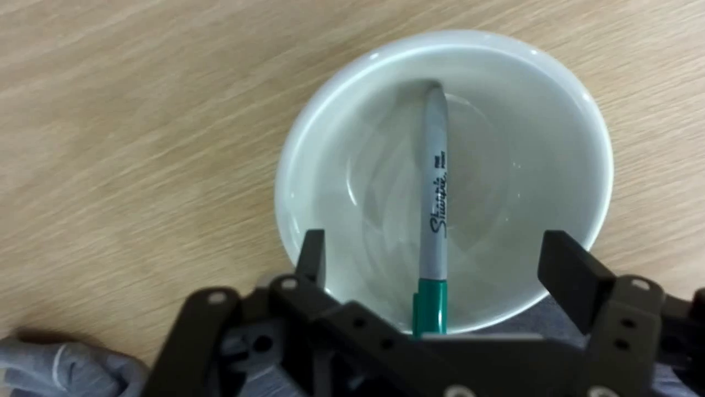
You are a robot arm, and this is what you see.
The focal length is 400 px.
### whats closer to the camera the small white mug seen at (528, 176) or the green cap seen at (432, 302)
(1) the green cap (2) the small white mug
(1)

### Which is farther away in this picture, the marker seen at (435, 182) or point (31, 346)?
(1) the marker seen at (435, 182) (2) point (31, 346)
(2)

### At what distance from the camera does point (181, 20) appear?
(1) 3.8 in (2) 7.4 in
(2)

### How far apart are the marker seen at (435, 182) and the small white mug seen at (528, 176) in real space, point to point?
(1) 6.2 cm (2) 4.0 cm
(1)

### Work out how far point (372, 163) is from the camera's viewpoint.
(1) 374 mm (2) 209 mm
(2)

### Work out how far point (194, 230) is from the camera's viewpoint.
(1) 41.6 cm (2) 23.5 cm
(2)

